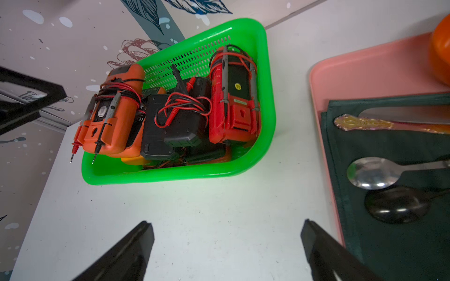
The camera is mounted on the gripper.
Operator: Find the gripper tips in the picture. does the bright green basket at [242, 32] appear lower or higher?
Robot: higher
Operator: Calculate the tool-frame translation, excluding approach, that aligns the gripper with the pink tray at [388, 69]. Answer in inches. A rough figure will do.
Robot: 10 inches right and 3 inches up
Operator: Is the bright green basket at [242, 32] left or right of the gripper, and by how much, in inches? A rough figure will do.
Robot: 1 inch right
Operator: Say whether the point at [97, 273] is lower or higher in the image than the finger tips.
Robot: lower
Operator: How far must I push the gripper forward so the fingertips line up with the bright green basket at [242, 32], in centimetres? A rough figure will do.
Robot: approx. 27 centimetres
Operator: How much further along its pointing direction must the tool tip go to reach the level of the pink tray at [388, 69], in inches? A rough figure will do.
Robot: approx. 8 inches
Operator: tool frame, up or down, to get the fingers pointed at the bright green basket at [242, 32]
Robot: up
